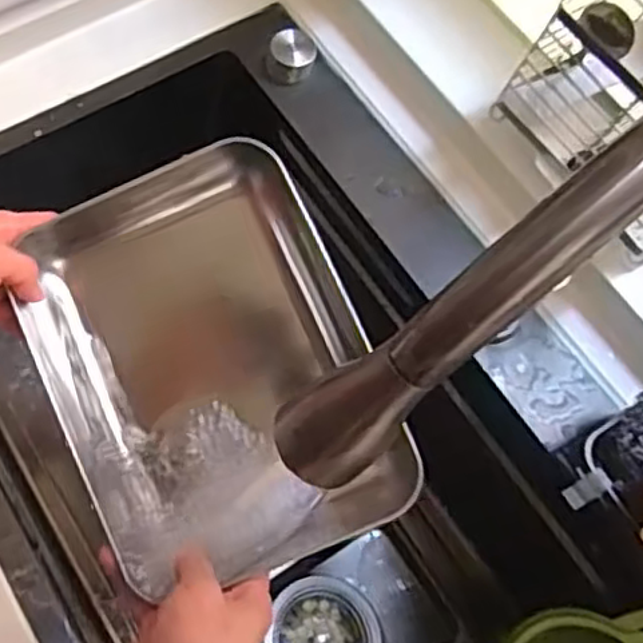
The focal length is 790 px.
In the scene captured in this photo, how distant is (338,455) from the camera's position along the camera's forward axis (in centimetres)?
40.6

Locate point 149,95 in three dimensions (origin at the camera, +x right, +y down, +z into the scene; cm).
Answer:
(-15.2, -20.0, 67.0)

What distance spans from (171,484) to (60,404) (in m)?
0.090

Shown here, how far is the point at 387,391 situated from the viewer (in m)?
0.370

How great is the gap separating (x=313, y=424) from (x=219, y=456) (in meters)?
0.156

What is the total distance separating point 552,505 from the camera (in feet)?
2.169

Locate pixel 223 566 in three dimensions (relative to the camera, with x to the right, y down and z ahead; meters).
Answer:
(-0.064, 0.151, 0.507)

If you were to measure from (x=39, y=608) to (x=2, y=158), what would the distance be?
0.351 metres

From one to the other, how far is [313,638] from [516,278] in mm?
571

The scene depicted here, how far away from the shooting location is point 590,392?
2.153ft

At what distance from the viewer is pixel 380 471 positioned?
20.61 inches

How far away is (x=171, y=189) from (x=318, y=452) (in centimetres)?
20.8

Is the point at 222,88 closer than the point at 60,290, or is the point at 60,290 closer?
the point at 60,290

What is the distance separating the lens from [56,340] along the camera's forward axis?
524 mm

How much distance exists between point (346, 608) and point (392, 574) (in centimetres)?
5.5

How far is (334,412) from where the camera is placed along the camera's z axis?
39.2 centimetres

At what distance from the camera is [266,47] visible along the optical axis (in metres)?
0.707

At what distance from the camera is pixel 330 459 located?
408 millimetres

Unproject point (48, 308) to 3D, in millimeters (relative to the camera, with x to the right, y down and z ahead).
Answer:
(-190, -9, 529)
